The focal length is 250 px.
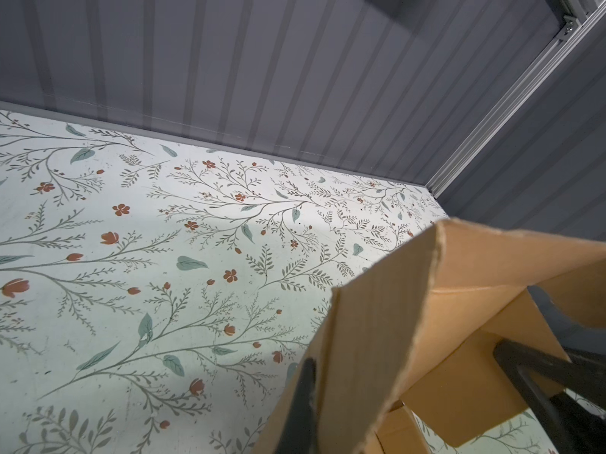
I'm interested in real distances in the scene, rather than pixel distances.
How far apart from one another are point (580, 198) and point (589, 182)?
0.111 ft

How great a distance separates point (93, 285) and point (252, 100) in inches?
13.67

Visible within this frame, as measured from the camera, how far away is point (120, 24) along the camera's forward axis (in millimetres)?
338

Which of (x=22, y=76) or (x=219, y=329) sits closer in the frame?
(x=219, y=329)

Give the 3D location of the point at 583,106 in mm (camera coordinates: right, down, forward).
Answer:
(601, -241, 511)

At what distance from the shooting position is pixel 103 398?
19.9 cm

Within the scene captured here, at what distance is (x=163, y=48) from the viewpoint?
0.37 m

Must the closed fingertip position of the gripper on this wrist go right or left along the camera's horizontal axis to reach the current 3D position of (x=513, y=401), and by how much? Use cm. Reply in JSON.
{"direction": "right", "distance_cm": 13.7}

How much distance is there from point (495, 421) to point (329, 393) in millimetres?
183

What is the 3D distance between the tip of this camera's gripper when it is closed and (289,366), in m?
0.19

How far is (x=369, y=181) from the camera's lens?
60.8 centimetres

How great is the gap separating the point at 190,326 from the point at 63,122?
12.36 inches

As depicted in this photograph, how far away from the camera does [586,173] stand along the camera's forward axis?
50.3 centimetres

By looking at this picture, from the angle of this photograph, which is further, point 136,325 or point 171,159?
point 171,159

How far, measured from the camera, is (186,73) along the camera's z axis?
397 mm

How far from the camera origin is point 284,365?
26.4cm

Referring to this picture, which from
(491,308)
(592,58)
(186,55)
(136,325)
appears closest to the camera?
(491,308)

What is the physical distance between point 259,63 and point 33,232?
34.9cm

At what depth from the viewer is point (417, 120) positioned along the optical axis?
0.60 metres

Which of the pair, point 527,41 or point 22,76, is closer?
point 22,76

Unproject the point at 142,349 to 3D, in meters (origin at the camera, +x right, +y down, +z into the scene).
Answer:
(-0.137, 0.099, 0.228)

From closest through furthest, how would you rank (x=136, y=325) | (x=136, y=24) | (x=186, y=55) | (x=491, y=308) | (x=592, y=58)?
(x=491, y=308)
(x=136, y=325)
(x=136, y=24)
(x=186, y=55)
(x=592, y=58)

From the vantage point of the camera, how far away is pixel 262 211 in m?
0.40

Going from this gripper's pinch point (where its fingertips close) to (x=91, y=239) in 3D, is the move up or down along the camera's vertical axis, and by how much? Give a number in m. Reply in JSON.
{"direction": "up", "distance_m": 0.039}

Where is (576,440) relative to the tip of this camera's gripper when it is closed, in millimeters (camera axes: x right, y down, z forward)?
(148, 60, 39)

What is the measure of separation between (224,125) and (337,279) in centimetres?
32.6

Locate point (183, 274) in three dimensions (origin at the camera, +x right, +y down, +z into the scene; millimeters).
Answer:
(-128, 48, 284)
